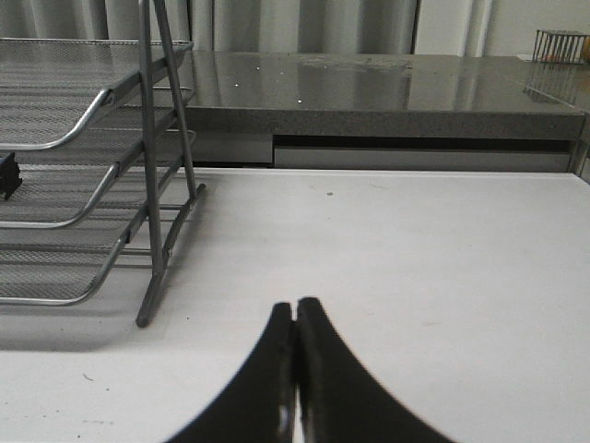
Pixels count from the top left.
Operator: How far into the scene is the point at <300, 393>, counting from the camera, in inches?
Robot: about 3.6 inches
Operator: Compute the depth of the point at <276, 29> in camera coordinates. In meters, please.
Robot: about 1.180 meters
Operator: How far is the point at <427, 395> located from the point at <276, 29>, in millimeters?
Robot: about 1053 millimeters
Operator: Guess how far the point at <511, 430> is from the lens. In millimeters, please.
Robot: about 300 millimeters
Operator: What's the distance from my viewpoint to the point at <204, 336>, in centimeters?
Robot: about 37.4 centimeters
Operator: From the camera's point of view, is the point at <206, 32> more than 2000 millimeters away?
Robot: no
